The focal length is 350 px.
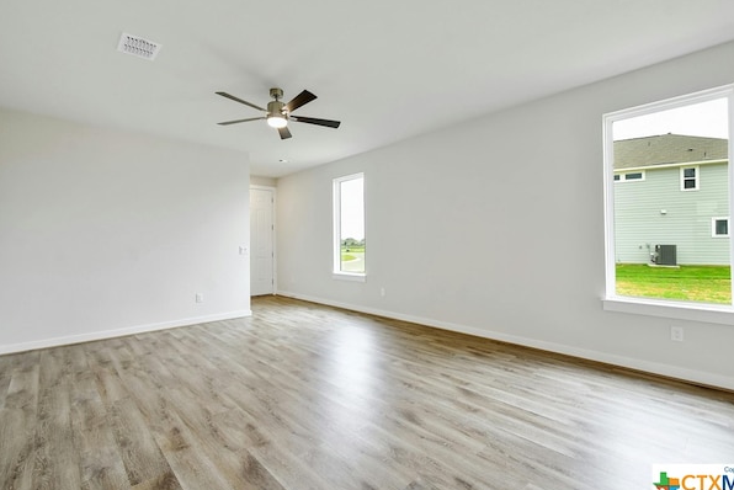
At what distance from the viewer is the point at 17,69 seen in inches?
116

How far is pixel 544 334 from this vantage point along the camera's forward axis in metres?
3.75

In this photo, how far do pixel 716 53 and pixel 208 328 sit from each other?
598cm

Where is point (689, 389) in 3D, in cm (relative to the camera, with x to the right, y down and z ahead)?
(245, 110, 272)

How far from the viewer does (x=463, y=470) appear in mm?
1816

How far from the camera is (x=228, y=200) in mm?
5530

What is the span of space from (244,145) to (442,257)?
11.1ft

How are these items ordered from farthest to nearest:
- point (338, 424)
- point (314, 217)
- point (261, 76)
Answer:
point (314, 217)
point (261, 76)
point (338, 424)

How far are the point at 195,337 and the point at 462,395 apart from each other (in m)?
3.35

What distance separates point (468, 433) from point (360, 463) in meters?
0.70

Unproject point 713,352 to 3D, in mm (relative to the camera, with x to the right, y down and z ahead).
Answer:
(2680, 831, 2758)

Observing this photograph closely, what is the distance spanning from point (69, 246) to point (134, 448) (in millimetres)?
3318

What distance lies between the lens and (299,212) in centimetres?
735

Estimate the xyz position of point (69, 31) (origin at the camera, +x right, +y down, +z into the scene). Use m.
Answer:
(-2.07, -1.49, 2.44)

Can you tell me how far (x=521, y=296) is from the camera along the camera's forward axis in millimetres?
3940

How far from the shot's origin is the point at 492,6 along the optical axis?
2.24m

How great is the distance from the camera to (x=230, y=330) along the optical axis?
4.77m

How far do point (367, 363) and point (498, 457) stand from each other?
1644mm

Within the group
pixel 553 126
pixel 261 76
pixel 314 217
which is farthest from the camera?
pixel 314 217

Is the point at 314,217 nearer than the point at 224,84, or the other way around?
the point at 224,84

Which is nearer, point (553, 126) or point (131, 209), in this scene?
point (553, 126)

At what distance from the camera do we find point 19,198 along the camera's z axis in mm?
3927

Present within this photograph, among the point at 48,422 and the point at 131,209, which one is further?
the point at 131,209
